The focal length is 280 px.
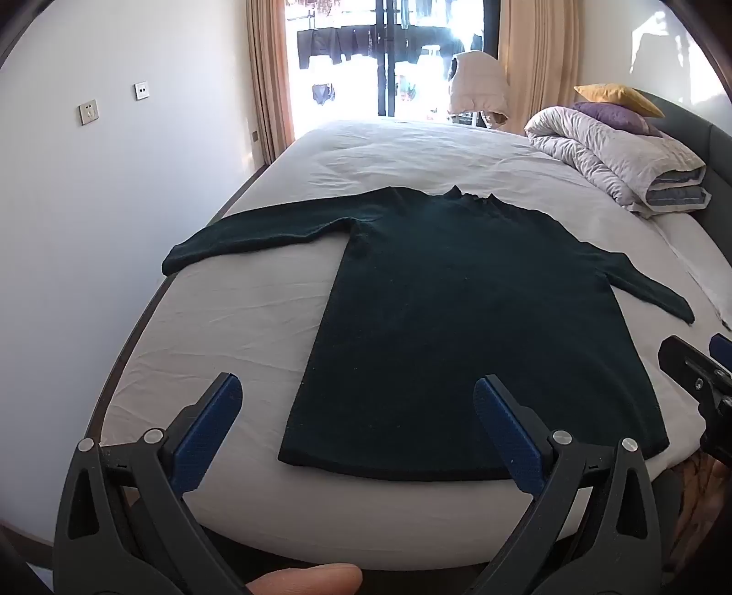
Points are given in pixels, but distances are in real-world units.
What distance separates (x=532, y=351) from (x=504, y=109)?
2.145 m

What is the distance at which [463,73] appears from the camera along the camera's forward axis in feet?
4.986

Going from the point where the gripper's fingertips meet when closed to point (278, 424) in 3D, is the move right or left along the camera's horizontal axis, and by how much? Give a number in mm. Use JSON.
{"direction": "left", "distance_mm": 71}

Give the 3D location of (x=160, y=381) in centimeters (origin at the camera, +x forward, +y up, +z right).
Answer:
(24.3, -9.0, -21.7)

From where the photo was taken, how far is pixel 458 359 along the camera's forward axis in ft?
0.872

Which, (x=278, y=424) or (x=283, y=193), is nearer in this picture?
(x=278, y=424)

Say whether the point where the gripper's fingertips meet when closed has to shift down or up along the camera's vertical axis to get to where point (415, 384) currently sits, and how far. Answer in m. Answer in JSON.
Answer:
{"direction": "down", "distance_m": 0.044}

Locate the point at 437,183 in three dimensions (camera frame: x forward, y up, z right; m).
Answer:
(0.607, 0.266, 0.178)

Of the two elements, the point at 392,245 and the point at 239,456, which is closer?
the point at 239,456

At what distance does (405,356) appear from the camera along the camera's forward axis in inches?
10.62

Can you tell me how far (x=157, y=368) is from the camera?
0.832 feet

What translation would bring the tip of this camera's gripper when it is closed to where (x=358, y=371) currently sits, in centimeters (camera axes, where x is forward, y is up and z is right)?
(12.7, -3.3, -0.2)

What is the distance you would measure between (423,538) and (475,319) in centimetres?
23.1

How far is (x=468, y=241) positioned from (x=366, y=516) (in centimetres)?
38.8

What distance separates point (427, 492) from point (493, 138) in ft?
4.647

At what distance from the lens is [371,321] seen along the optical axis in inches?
11.76

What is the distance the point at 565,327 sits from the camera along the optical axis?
289 mm

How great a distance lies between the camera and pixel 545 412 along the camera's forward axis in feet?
0.712

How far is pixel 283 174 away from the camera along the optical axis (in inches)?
24.98

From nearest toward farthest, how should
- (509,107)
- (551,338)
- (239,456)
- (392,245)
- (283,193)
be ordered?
(239,456)
(551,338)
(392,245)
(283,193)
(509,107)

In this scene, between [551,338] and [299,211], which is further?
[299,211]

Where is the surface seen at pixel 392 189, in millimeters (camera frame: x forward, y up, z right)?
(515, 208, 61)

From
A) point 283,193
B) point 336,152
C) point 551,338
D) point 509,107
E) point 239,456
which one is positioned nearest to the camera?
point 239,456

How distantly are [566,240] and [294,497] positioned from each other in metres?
0.591

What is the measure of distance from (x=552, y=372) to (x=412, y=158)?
69.8 cm

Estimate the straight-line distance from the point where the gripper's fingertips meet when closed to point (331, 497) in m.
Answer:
0.132

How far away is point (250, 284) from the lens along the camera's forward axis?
34.7 cm
